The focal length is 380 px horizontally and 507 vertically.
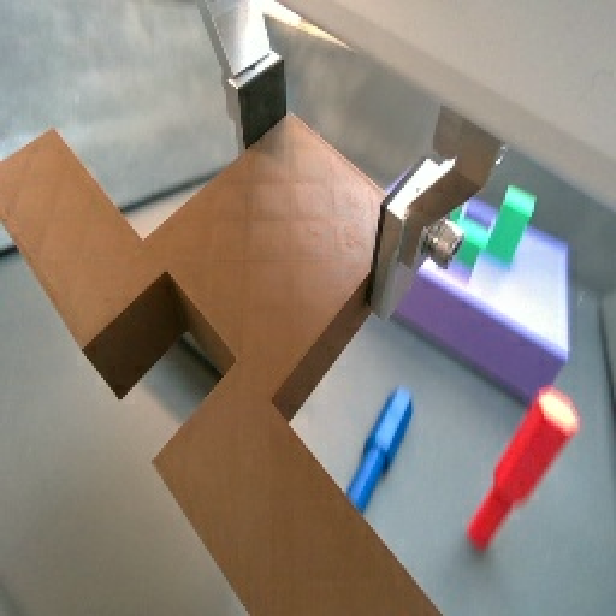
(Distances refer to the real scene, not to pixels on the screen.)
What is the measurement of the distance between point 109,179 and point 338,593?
44.6 centimetres

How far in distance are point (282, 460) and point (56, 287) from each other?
0.09 metres

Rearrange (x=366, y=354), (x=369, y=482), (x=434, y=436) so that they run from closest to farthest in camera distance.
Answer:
(x=369, y=482), (x=434, y=436), (x=366, y=354)

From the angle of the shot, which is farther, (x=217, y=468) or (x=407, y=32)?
(x=217, y=468)

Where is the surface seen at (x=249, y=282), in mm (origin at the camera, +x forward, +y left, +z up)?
(125, 17, 6)

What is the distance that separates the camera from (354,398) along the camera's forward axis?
331mm

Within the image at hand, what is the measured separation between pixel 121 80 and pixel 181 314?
43.5 cm

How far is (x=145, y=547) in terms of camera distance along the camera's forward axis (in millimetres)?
220

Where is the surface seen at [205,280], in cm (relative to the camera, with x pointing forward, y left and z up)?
(12.5, 3.2, 0.7)

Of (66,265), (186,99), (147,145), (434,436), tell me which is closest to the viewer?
(66,265)

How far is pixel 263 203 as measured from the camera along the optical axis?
139mm

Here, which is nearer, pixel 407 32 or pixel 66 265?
pixel 407 32

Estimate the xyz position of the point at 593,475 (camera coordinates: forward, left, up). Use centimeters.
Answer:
(32.9, -25.8, -11.1)

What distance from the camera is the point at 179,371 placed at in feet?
1.02

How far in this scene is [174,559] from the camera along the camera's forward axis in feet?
0.72

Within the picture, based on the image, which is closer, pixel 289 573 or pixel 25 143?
pixel 289 573

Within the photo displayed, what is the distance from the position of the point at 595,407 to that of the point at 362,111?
19.34 inches

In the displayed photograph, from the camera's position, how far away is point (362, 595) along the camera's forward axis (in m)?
0.09

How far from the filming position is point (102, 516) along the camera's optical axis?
0.742 ft

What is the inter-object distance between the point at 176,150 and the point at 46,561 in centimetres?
40.5

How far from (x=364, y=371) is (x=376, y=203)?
229 mm

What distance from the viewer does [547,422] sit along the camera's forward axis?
206 mm

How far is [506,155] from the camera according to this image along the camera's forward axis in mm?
587
